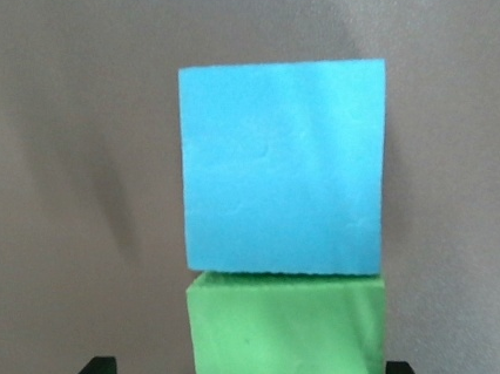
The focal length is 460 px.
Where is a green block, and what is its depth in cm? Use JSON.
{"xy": [289, 347], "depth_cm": 14.1}
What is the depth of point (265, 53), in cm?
18.2
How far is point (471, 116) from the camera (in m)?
0.176
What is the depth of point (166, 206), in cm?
20.1
